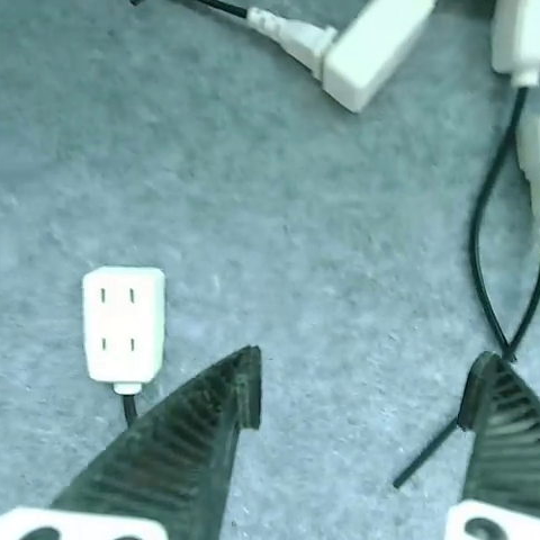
Q1. If the plug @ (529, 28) and the white two-slot connector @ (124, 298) swapped places, which way would the white two-slot connector have to move across the image, left or right?
A1. right

Q2. If the items were listed from top to bottom as they appear in the image, would the plug come after the white two-slot connector?
A2. no

Q3. Seen from the camera, does reaching the white two-slot connector from its right put the hand between the plug and the white two-slot connector?
A3. yes

